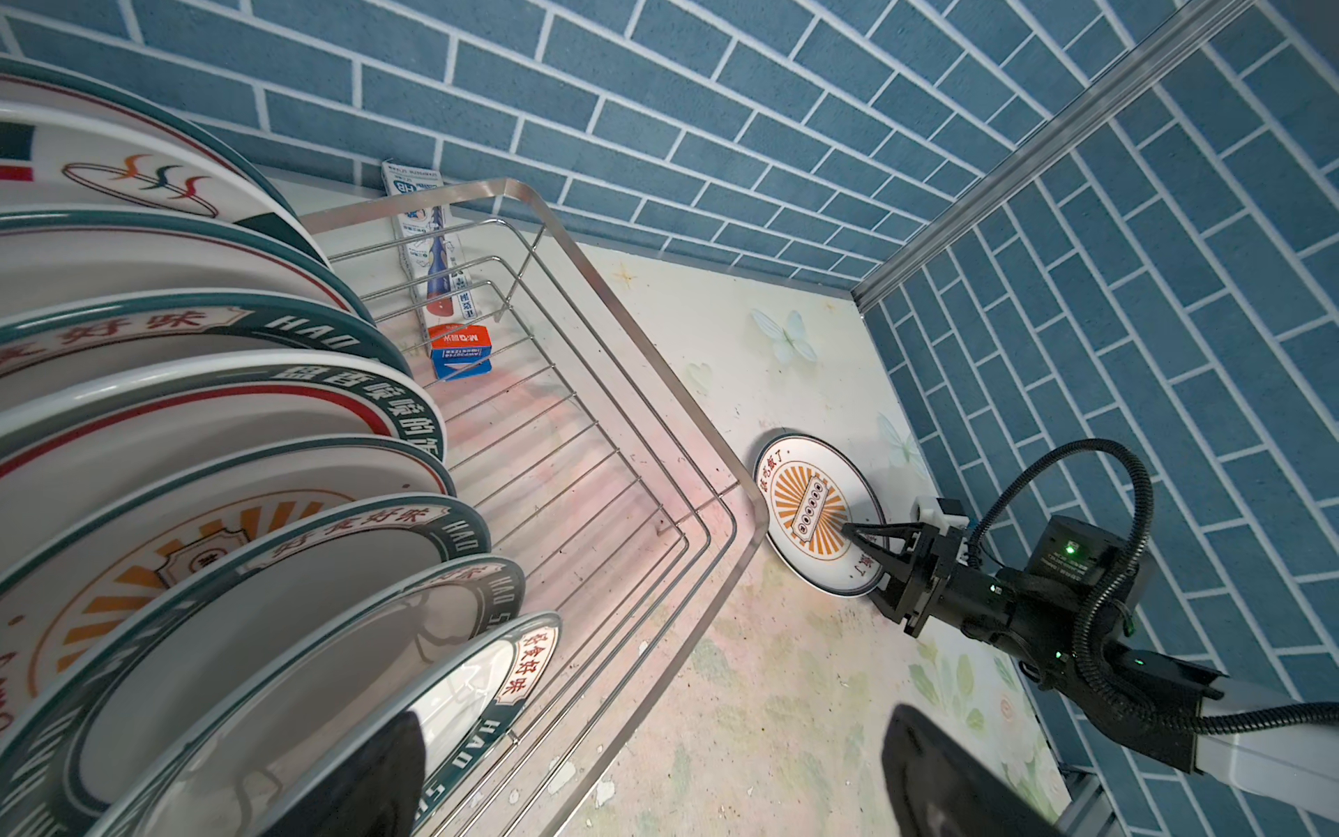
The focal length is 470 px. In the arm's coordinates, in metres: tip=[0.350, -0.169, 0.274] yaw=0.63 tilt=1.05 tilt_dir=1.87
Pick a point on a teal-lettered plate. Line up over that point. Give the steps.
Teal-lettered plate: pixel (91, 350)
Where the gripper would land: (453, 732)
Gap right in the picture ≈ -0.142 m
Gap up in the picture ≈ 0.095 m
Picture right, in the arm's axes = (cos(yaw), sin(yaw)) = (cos(0.63), sin(0.63)) = (0.808, 0.589)
Picture up, in the arm's axes = (-sin(yaw), cos(yaw)) = (-0.589, 0.808)
Move = gap right · picture right + gap up · picture up = -0.142 · (0.808, 0.589) + 0.095 · (-0.589, 0.808) = (-0.171, -0.007) m
Target = tip + move = (0.350, -0.169) + (-0.171, -0.007) = (0.179, -0.176) m
Length of the move = √((-0.171)² + (-0.007)²) = 0.171 m
Lined up before the move (within 0.02 m)? 0.171 ≥ 0.02, so no
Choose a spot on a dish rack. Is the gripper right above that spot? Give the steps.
Dish rack: pixel (607, 483)
Where the gripper would land: (453, 732)
Gap right in the picture ≈ 0.105 m
Gap up in the picture ≈ 0.181 m
Picture right, in the arm's axes = (cos(yaw), sin(yaw)) = (cos(0.63), sin(0.63)) = (0.808, 0.589)
Picture up, in the arm's axes = (-sin(yaw), cos(yaw)) = (-0.589, 0.808)
Move = gap right · picture right + gap up · picture up = 0.105 · (0.808, 0.589) + 0.181 · (-0.589, 0.808) = (-0.022, 0.208) m
Target = tip + move = (0.350, -0.169) + (-0.022, 0.208) = (0.328, 0.039) m
Length of the move = √((-0.022)² + 0.208²) = 0.209 m
Lined up (within 0.02 m)? 0.209 ≥ 0.02, so no
